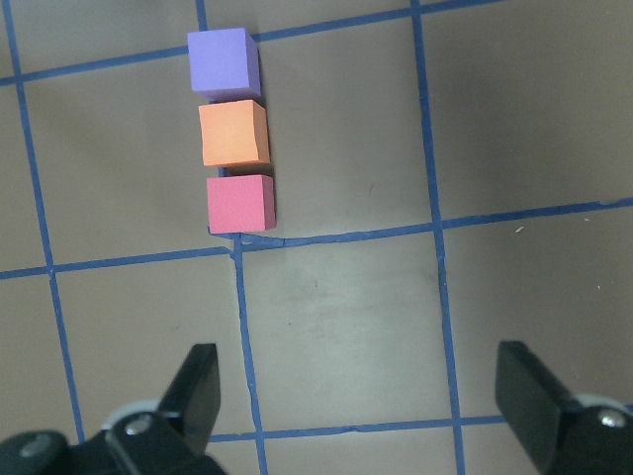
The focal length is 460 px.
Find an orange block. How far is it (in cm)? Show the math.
Pixel: (233, 128)
Edge pixels: (202, 136), (266, 131)
Size in pixels = √((266 − 202)² + (136 − 131)²) = 64 px
Real size ≈ 6.9 cm
Distance from the camera = focal length × real size / size in pixels = 460 × 6.9 / 64 = 49.6 cm
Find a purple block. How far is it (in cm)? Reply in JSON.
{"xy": [223, 54], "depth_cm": 46.3}
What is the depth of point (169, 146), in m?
0.546
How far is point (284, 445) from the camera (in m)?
0.571
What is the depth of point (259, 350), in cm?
56.2
